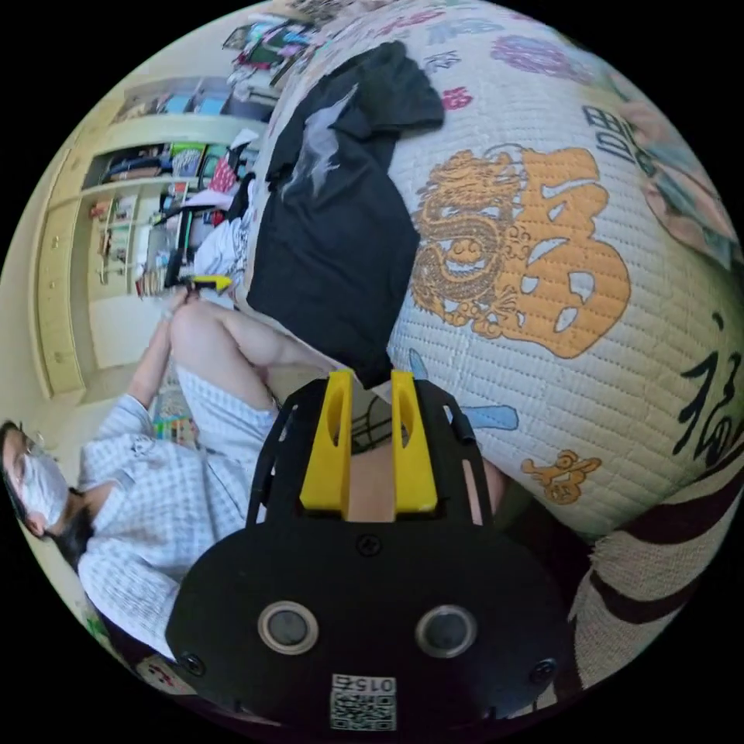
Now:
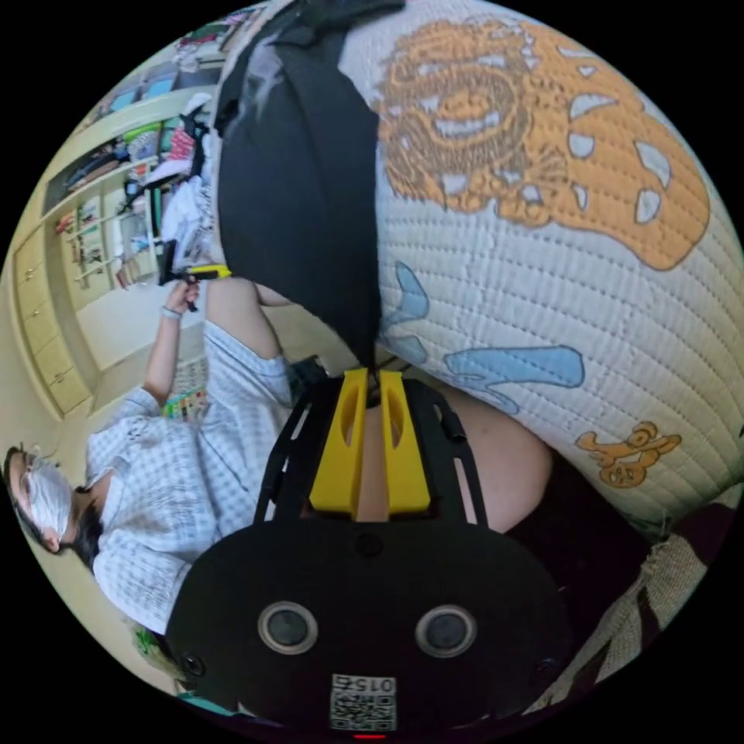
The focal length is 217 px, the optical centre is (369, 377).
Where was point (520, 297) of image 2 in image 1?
[480, 378]
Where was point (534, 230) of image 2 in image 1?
[491, 340]
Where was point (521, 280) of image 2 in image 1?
[481, 368]
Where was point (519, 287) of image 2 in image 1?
[480, 372]
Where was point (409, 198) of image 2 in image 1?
[423, 309]
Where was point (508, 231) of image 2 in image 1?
[477, 339]
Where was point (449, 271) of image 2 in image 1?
[442, 359]
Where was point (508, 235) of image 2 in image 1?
[477, 341]
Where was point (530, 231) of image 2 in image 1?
[489, 340]
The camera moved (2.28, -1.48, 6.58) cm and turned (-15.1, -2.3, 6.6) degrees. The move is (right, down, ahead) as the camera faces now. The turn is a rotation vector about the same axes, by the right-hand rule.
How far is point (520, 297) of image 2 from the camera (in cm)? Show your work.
In image 1: (480, 378)
Lens distortion: too large to triangulate
Depth ≈ 7.5 cm
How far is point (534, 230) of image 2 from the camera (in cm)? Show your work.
In image 1: (491, 340)
Lens distortion: too large to triangulate
Depth ≈ 5.9 cm
